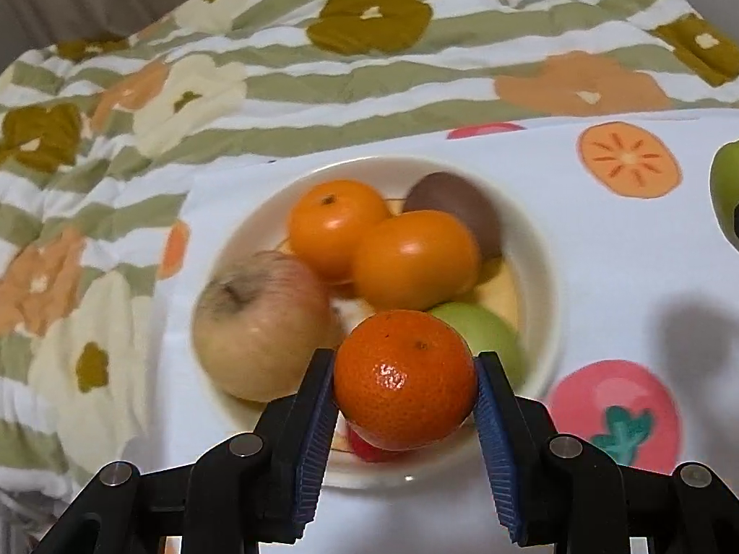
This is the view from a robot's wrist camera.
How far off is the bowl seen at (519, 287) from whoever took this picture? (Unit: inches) about 9.5in
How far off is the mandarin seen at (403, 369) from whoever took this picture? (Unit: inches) about 3.9in
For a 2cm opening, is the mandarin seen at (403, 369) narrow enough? nope
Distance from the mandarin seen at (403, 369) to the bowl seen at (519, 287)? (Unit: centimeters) about 15.5cm
